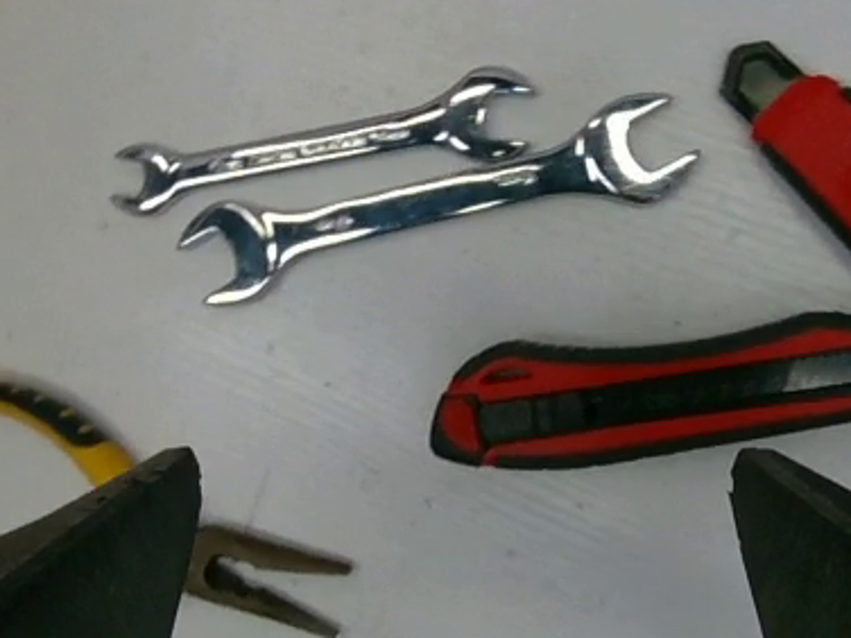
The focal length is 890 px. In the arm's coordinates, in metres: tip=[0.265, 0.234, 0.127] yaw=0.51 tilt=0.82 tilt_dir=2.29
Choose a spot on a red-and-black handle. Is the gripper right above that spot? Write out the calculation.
Red-and-black handle: at (523, 408)
Spot straight below the gripper: (555, 397)
Offset right in the image ≈ -0.010 m
Offset up in the image ≈ -0.004 m
Image right, in the arm's axes = (cos(yaw), sin(yaw)) = (cos(0.51), sin(0.51)) = (0.873, 0.488)
Image up, in the arm's axes = (-sin(yaw), cos(yaw)) = (-0.488, 0.873)
Move = offset right × image right + offset up × image up = -0.010 × (0.873, 0.488) + (-0.004) × (-0.488, 0.873) = (-0.007, -0.008) m
Target = tip + move = (0.265, 0.234) + (-0.007, -0.008) = (0.258, 0.226) m
Distance to move = √((-0.007)² + (-0.008)²) = 0.011 m
Lined up (within 0.02 m)? 0.011 < 0.02, so yes
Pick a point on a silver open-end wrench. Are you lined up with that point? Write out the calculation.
Silver open-end wrench: at (449, 121)
Spot straight below the gripper: (555, 397)
Offset right in the image ≈ -0.035 m
Offset up in the image ≈ 0.086 m
Image right, in the arm's axes = (cos(yaw), sin(yaw)) = (cos(0.51), sin(0.51)) = (0.873, 0.488)
Image up, in the arm's axes = (-sin(yaw), cos(yaw)) = (-0.488, 0.873)
Move = offset right × image right + offset up × image up = -0.035 × (0.873, 0.488) + 0.086 × (-0.488, 0.873) = (-0.073, 0.058) m
Target = tip + move = (0.265, 0.234) + (-0.073, 0.058) = (0.192, 0.292) m
Distance to move = √((-0.073)² + 0.058²) = 0.093 m
Lined up (within 0.02 m)? 0.093 ≥ 0.02, so no
